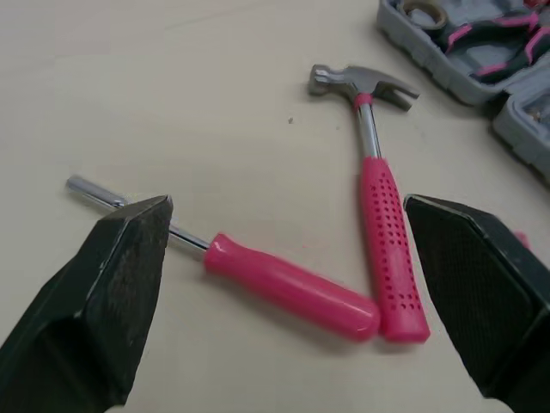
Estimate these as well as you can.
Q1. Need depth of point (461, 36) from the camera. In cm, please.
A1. 23.8 centimetres.

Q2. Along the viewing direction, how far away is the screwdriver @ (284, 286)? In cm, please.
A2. 14.0 centimetres.

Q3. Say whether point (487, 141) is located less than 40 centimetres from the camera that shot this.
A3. Yes.

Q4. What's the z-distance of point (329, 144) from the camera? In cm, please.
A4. 19.9 centimetres.

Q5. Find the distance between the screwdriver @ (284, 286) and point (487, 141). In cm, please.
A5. 16.4 centimetres.

